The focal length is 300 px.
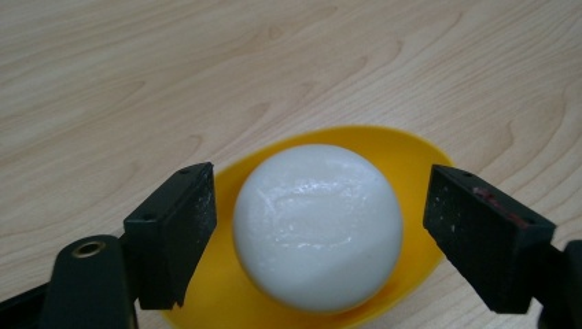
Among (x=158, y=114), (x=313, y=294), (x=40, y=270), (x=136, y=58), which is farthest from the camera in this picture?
(x=136, y=58)

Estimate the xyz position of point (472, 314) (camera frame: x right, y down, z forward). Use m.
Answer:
(0.092, 0.076, 0.150)

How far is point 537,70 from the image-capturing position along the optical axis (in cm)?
21.8

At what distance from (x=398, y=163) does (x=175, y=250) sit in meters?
0.103

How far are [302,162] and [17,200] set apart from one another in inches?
7.12

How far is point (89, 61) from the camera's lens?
0.730ft

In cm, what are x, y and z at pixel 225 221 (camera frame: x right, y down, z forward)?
(-2.6, 2.3, 11.9)

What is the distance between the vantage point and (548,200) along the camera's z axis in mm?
176

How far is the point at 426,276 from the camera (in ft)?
0.305

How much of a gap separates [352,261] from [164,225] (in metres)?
0.062

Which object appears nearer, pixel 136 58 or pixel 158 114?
pixel 158 114

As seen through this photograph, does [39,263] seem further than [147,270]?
Yes

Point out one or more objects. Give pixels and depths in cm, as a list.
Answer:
- yellow dish [404,165]: 13.5 cm
- white ball [316,226]: 10.0 cm

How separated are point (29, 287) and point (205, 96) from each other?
14.6 centimetres

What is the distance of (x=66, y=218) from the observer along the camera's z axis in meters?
0.171

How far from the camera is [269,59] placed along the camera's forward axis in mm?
223

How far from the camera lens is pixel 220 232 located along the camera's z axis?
0.119 metres

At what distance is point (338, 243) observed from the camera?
10.1 cm
